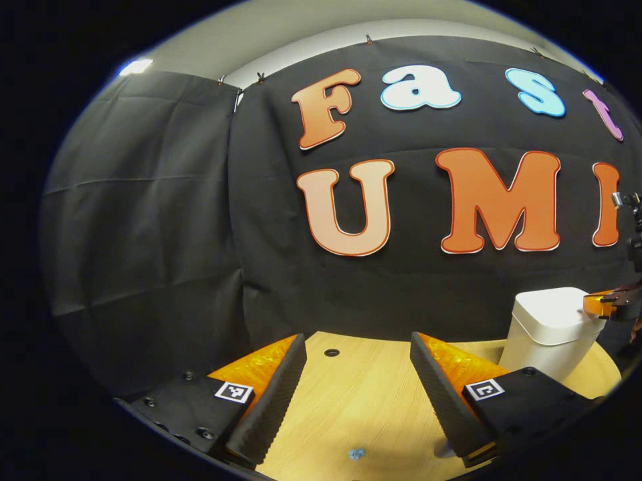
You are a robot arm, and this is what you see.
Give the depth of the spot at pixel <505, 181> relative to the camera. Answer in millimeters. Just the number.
351

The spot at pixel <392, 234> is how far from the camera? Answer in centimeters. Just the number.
52.6

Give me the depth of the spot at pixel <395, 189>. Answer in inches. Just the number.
19.7

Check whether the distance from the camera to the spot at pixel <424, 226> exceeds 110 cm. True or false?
false

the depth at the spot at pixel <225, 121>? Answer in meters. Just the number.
0.689

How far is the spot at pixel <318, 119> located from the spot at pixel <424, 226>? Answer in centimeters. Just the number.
48.9

